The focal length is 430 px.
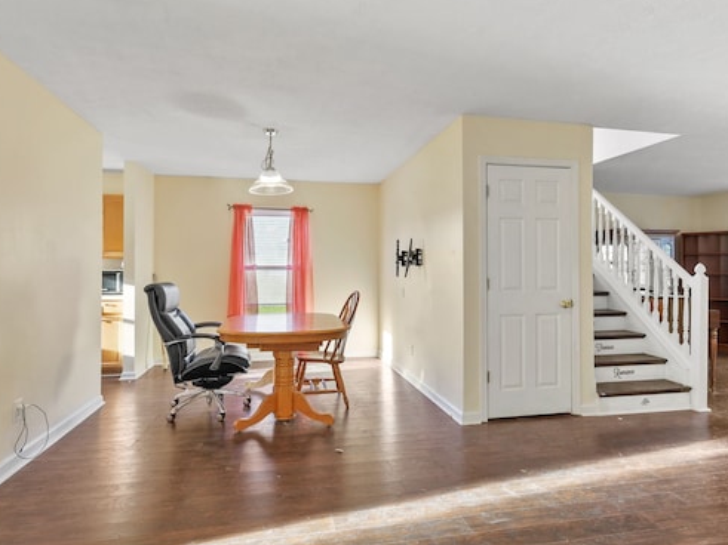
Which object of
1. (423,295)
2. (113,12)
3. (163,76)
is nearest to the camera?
(113,12)

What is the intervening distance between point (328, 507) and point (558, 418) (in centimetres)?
226

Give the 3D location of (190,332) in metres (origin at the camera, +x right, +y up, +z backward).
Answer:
(-1.52, -0.53, -3.77)

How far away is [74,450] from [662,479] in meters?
3.67

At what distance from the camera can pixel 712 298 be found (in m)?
6.91

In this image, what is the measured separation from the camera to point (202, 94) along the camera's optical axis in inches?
119

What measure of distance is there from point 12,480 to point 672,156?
6.27 metres

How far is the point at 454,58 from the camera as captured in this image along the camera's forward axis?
2.54 meters

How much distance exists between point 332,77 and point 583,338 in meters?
2.85

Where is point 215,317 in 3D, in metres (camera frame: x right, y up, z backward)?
(-1.97, -0.60, -5.70)

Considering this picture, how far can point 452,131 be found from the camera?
3640 millimetres

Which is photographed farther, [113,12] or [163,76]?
[163,76]

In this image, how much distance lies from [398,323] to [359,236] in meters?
1.50

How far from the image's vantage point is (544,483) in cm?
246

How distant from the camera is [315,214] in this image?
597 cm

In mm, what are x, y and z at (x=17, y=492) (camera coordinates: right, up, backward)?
(-1883, -1195, -2298)

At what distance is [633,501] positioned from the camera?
227 centimetres

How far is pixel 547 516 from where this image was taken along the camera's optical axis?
212cm

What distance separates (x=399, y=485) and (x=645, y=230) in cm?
646

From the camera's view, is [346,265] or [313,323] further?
[346,265]

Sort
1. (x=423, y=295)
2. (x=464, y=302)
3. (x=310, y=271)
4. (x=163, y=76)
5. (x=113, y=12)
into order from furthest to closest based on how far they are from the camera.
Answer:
1. (x=310, y=271)
2. (x=423, y=295)
3. (x=464, y=302)
4. (x=163, y=76)
5. (x=113, y=12)

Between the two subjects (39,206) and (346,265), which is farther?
(346,265)

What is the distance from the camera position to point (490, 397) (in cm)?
352
